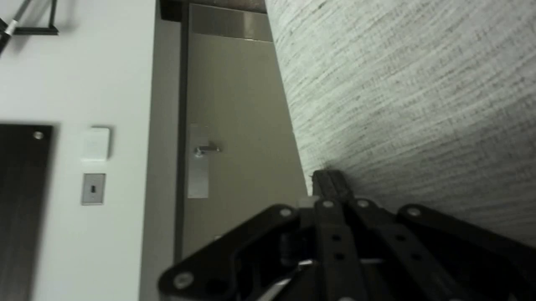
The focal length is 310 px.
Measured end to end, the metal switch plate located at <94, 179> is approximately one hundred twelve millimetres.
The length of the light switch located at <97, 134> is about one hundred twenty-nine millimetres.
